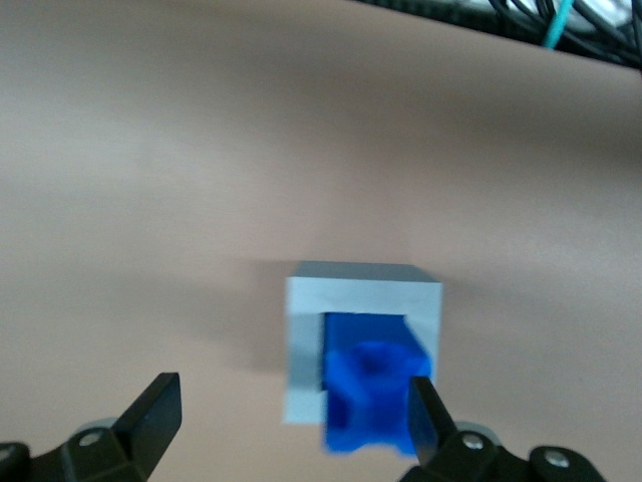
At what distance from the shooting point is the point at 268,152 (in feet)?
0.985

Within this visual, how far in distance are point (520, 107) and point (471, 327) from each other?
0.579 ft

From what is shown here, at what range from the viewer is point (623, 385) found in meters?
0.312

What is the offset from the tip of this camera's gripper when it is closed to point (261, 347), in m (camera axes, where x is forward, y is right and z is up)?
(0.155, -0.042, -0.032)

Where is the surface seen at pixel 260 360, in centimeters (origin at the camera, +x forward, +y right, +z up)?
(31.1, -5.2, -9.6)

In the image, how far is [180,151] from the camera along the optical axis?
300mm

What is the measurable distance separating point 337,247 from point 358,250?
0.055 feet

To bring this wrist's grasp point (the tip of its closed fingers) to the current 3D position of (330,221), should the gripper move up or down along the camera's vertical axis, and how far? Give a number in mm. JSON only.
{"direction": "up", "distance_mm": 69}

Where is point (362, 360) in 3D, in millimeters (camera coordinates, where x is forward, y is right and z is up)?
(182, 18, -56)

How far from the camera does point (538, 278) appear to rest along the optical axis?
1.005 ft

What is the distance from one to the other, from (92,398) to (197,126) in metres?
0.236

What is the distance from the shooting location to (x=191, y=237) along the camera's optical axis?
0.999ft

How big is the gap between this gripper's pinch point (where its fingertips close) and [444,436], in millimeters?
67

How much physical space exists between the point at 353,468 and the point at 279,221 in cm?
21.1

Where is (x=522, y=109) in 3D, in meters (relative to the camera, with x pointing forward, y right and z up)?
(0.298, 0.153, 0.102)

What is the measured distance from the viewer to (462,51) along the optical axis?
295mm

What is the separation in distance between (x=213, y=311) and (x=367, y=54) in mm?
234

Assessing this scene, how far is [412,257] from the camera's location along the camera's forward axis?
1.001 ft

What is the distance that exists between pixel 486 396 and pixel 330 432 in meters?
0.189

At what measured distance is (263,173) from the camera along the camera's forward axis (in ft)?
0.989

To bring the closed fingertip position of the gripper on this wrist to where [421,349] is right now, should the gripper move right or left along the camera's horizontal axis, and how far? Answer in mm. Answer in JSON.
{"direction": "right", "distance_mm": 57}

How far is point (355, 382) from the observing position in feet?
0.581
